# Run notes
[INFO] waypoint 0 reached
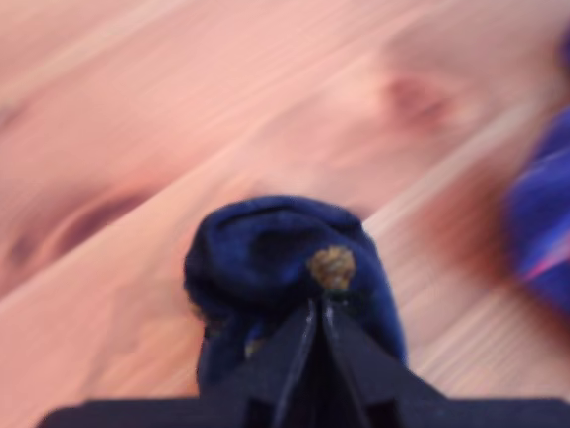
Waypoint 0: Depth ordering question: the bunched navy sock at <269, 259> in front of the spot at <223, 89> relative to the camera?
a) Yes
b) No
a
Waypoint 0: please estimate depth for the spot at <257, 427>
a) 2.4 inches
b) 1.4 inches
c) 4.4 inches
a
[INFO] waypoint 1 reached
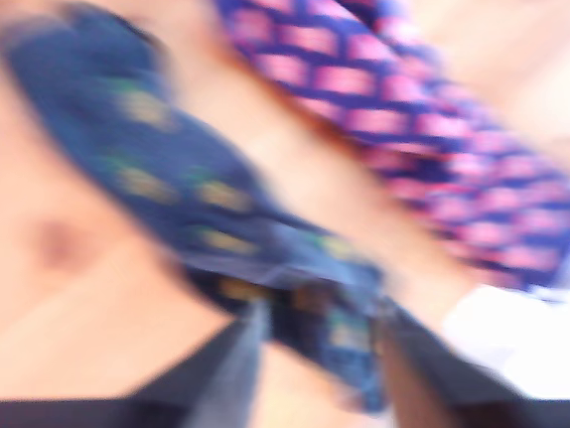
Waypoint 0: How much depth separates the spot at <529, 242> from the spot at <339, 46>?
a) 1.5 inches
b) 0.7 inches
a
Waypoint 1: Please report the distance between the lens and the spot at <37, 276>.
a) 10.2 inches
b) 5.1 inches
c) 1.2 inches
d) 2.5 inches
a
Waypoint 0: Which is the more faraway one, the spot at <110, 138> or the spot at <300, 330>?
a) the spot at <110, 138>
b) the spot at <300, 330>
a
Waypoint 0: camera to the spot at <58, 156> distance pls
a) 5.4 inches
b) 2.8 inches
a
